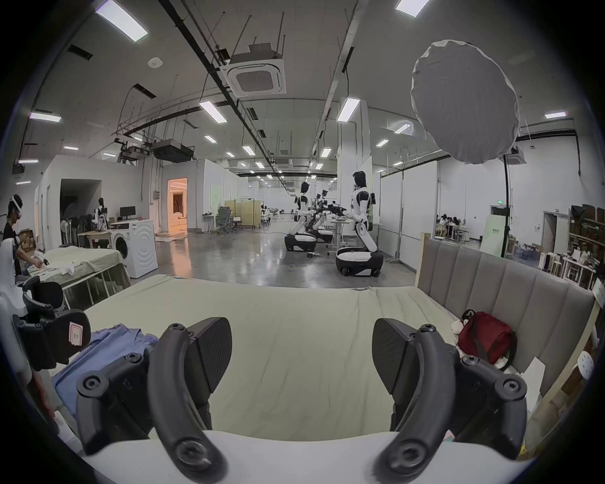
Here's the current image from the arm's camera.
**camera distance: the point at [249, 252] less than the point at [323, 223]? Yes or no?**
yes

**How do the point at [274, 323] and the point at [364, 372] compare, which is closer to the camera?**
the point at [364, 372]

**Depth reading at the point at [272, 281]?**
2.41 metres

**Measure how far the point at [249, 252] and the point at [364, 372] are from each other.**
3.75 metres

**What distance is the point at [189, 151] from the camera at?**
5.68 metres

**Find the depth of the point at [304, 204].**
3.78 metres

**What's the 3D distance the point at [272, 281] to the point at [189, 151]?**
6.77 metres

